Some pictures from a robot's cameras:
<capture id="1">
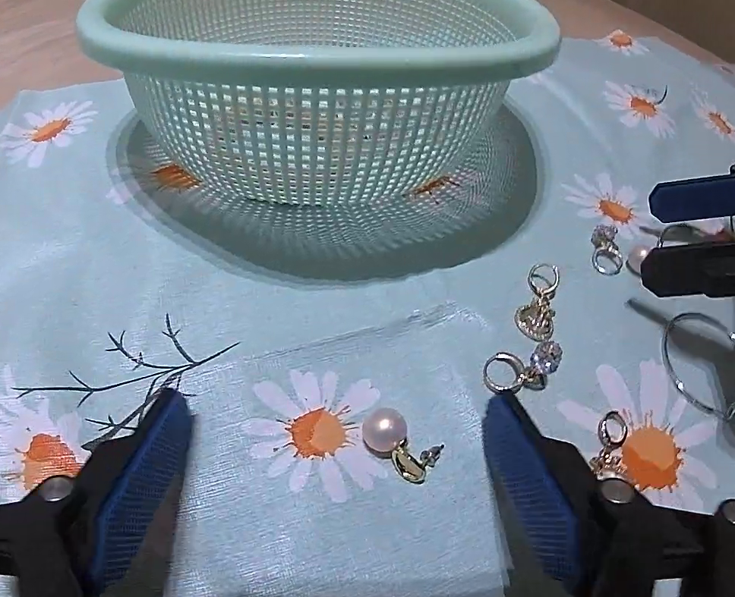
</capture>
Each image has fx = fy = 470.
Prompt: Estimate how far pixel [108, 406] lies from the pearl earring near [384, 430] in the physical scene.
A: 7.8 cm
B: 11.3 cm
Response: A

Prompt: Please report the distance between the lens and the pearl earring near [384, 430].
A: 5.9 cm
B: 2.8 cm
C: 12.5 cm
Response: C

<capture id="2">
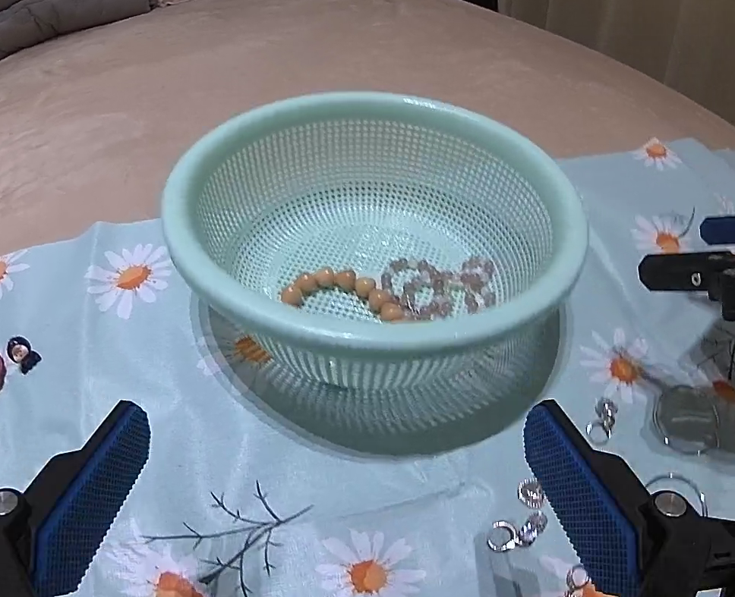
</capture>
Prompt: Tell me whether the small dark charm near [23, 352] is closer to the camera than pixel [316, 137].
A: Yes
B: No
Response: A

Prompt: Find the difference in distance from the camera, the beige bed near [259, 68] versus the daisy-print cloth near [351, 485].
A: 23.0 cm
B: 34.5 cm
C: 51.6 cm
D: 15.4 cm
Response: B

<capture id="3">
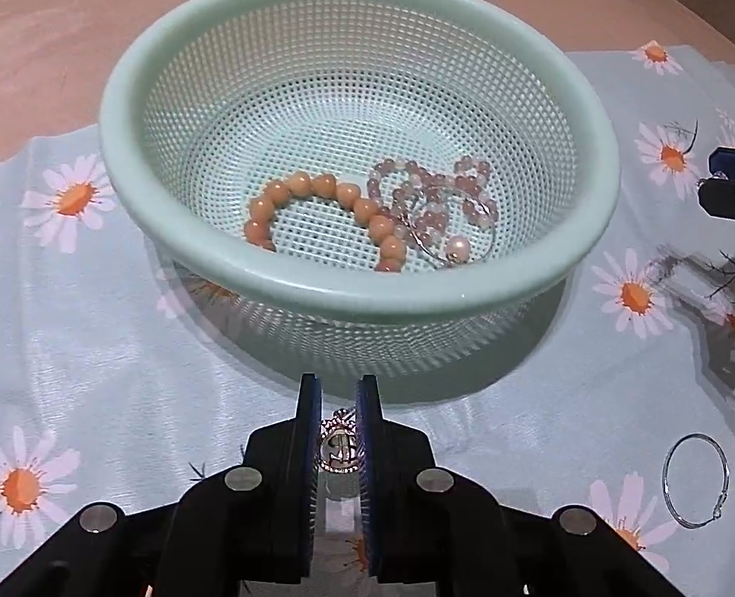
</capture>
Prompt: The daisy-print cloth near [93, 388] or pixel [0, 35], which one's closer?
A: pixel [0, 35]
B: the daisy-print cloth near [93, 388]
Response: B

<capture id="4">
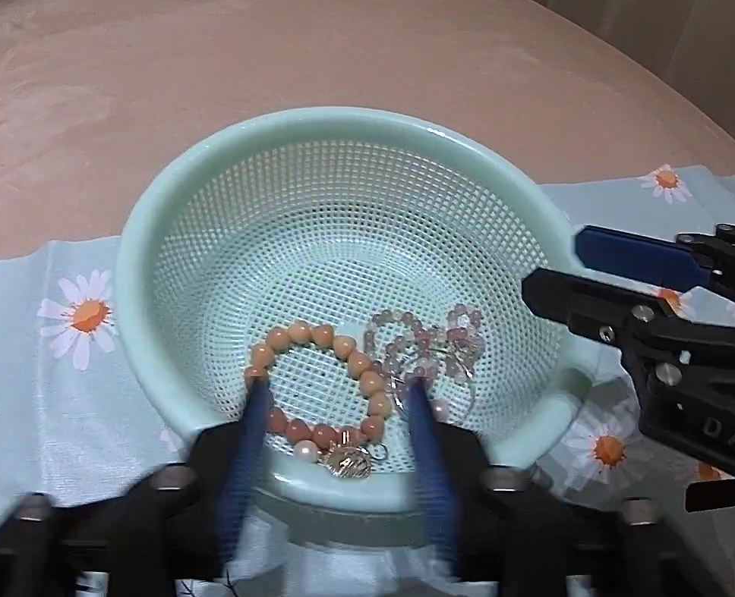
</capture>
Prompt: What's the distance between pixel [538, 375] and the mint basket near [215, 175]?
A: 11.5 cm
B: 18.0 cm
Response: B

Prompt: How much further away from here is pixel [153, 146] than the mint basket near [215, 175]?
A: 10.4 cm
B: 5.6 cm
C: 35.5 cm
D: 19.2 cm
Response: A

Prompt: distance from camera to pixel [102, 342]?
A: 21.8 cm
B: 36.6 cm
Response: A

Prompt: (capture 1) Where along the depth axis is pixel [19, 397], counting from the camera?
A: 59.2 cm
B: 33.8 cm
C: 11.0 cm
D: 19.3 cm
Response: C

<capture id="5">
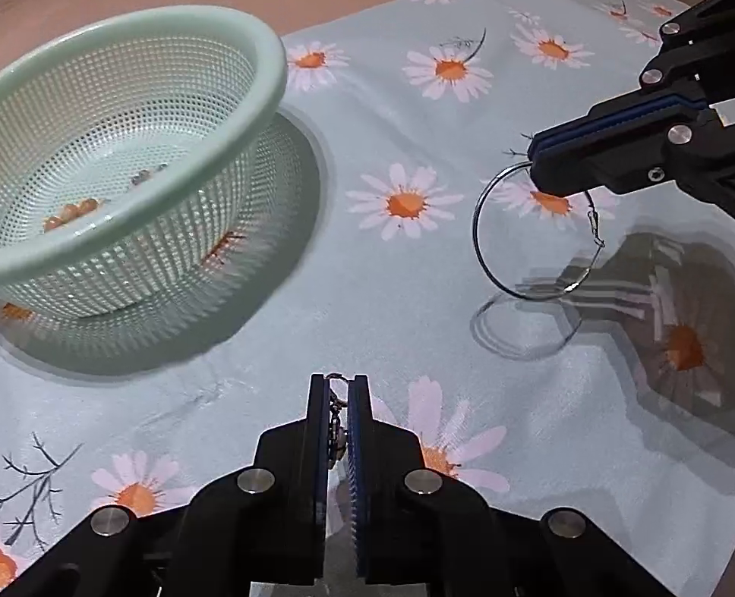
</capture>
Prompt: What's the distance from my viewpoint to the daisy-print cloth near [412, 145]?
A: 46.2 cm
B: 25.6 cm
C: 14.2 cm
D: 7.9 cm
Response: B

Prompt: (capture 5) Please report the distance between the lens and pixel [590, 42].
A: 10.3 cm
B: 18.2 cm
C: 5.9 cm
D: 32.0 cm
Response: D

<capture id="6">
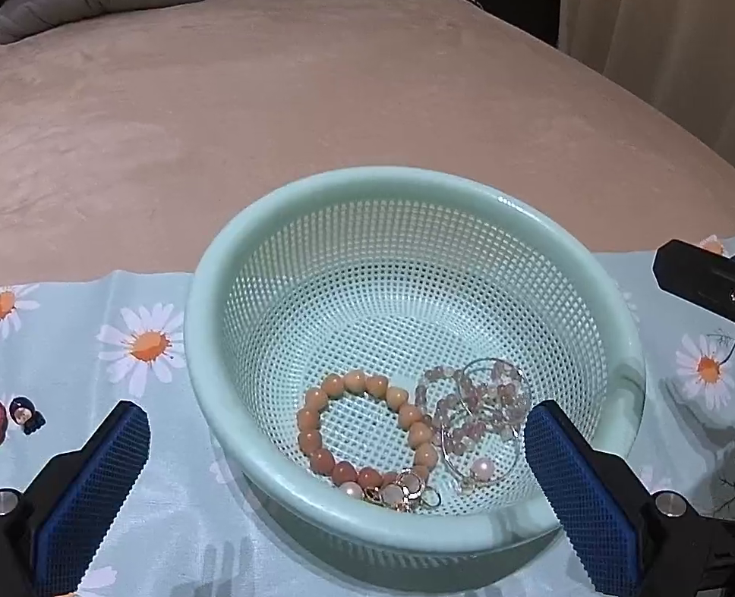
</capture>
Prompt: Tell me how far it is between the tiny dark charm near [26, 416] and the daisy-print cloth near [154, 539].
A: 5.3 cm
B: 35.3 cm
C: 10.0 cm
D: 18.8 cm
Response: C

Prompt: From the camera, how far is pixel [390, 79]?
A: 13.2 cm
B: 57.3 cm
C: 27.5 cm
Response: B

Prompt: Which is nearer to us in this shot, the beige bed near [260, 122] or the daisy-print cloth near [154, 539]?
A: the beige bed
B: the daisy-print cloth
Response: B

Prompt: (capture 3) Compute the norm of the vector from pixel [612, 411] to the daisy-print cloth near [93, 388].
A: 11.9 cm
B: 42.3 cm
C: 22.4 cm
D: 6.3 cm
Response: C

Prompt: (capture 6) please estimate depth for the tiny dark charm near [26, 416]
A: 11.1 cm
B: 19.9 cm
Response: B

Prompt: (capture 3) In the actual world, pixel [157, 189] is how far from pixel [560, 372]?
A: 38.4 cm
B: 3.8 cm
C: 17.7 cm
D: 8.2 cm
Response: C

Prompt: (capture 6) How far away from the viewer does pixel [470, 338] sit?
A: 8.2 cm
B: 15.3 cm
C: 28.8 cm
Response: C

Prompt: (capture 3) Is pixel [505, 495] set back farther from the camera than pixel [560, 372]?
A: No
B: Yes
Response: A

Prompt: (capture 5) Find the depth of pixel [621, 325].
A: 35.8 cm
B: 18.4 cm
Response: B

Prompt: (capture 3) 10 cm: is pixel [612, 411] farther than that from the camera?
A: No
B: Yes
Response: B

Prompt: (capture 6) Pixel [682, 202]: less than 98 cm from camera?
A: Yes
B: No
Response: A

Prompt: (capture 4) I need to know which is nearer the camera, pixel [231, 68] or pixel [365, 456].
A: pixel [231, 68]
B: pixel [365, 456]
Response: B

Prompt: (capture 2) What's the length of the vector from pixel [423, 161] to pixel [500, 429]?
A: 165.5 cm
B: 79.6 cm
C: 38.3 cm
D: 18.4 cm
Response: D

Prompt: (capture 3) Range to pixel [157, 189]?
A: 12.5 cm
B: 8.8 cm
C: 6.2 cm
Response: A

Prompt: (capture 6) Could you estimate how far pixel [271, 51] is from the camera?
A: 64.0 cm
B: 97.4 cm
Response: A

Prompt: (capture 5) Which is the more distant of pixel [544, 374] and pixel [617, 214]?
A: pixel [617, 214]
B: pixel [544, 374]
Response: A

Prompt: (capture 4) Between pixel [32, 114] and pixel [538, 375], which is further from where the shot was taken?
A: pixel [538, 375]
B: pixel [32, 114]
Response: B

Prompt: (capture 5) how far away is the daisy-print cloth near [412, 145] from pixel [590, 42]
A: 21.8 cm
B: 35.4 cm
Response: A

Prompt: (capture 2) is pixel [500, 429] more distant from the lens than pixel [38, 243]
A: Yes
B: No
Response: B

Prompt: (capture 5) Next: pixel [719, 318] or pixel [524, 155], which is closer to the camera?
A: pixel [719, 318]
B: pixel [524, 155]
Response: A

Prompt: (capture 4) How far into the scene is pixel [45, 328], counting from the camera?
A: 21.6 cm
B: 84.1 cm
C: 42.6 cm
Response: A

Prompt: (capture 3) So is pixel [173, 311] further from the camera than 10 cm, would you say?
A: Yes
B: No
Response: A

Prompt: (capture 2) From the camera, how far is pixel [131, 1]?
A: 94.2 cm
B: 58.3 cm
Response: A

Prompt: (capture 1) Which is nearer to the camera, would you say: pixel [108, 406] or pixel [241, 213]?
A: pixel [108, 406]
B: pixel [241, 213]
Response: A

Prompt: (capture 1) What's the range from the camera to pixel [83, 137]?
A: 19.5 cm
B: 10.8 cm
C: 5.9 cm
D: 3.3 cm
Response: A

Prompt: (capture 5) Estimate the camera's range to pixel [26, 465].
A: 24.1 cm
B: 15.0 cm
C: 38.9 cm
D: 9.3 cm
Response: B

